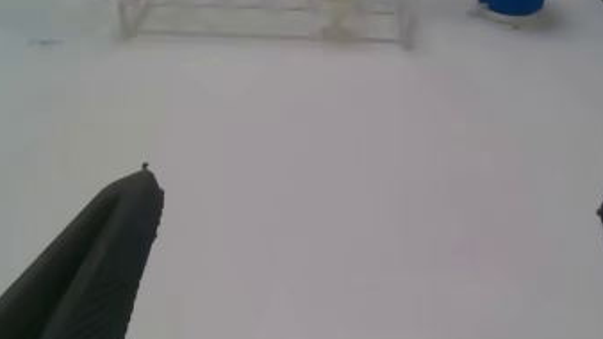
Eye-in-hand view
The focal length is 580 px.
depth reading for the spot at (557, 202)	336mm
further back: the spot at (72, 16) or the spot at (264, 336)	the spot at (72, 16)
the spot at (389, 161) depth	367mm
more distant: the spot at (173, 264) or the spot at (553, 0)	the spot at (553, 0)
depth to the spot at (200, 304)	281mm
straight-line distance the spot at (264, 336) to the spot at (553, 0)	458mm
